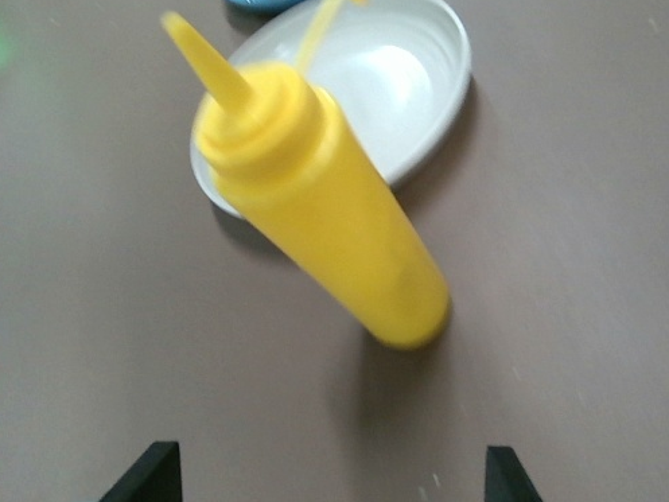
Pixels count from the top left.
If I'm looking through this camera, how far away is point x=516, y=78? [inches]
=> 12 in
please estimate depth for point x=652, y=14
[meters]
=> 0.29 m
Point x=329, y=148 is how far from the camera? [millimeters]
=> 155 mm
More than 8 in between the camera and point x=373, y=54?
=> yes
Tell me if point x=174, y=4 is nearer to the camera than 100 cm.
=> yes
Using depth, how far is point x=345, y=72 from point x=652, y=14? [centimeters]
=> 20 cm
